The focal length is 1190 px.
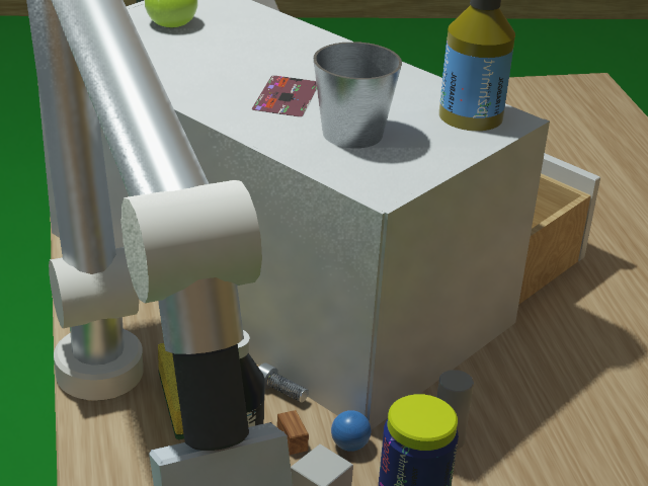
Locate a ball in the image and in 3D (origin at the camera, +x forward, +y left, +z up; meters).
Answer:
[350, 430], at (1.165, -0.026, -0.183)

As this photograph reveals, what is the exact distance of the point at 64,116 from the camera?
112.8 centimetres

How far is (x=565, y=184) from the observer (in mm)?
1447

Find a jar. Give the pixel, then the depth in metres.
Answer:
[418, 442], 1.040 metres

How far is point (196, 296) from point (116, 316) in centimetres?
45.6

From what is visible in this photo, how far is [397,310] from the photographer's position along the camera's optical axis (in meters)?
1.155

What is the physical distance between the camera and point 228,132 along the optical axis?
3.885 feet

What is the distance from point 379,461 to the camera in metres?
1.179

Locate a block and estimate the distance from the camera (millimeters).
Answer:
(294, 431), 1173 millimeters

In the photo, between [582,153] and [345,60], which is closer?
[345,60]

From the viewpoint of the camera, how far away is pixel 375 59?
118.4 cm

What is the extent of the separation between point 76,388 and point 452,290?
39.9cm

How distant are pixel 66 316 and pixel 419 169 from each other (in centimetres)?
37.4

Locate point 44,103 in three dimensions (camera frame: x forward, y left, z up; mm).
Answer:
(1134, 266, 132)

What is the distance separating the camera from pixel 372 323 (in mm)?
1137

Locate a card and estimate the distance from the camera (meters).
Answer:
[286,96], 1.254 meters

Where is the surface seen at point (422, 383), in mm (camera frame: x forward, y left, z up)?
(1261, -104, -148)

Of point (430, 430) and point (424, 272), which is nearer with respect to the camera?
point (430, 430)

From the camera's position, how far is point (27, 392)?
220.4 centimetres

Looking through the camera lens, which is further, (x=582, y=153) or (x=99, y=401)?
(x=582, y=153)

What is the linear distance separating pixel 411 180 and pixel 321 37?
33.3 cm
